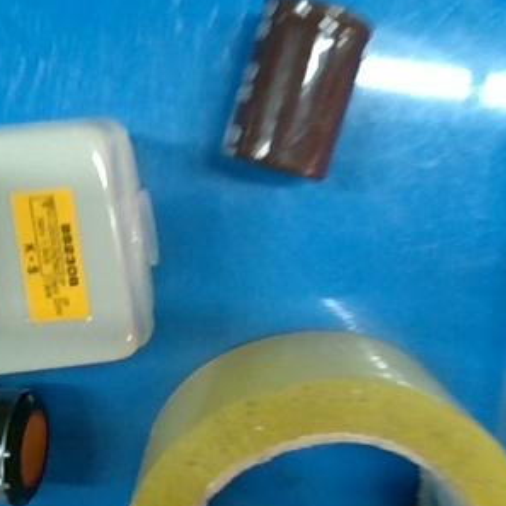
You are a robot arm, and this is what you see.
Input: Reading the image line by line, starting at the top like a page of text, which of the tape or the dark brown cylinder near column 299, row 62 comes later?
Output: the tape
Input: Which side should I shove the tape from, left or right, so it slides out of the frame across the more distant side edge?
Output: right
